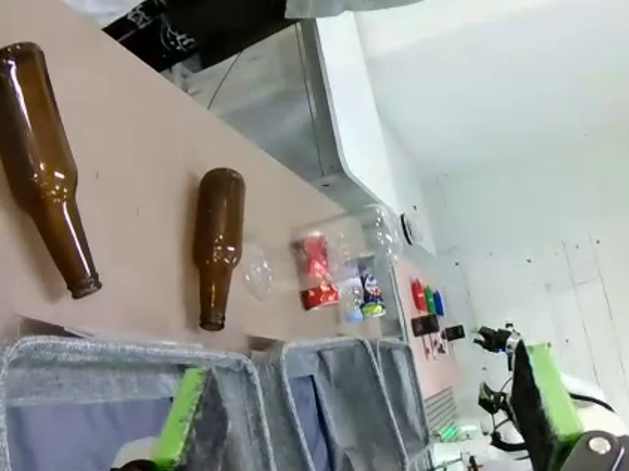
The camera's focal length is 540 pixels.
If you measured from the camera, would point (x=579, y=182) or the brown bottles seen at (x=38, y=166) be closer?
brown bottles seen at (x=38, y=166)

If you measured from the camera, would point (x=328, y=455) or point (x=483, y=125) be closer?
point (x=328, y=455)

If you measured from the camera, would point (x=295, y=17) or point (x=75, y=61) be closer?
point (x=75, y=61)

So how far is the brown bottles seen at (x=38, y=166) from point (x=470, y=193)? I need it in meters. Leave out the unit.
3.33

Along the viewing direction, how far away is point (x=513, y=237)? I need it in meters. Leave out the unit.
3.30

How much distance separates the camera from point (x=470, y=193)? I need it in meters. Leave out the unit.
3.43

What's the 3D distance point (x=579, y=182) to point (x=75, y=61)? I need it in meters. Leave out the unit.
3.33

